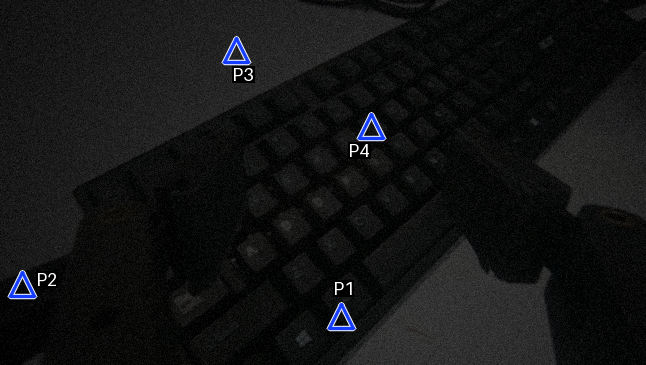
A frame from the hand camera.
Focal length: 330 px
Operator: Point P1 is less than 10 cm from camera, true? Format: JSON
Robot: {"estimate": false}
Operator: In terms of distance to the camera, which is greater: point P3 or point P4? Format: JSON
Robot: {"estimate": "point P3"}
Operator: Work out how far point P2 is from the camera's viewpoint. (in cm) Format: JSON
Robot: {"estimate_cm": 6.4}
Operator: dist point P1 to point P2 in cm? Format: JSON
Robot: {"estimate_cm": 10.2}
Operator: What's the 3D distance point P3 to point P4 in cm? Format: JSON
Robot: {"estimate_cm": 11.3}
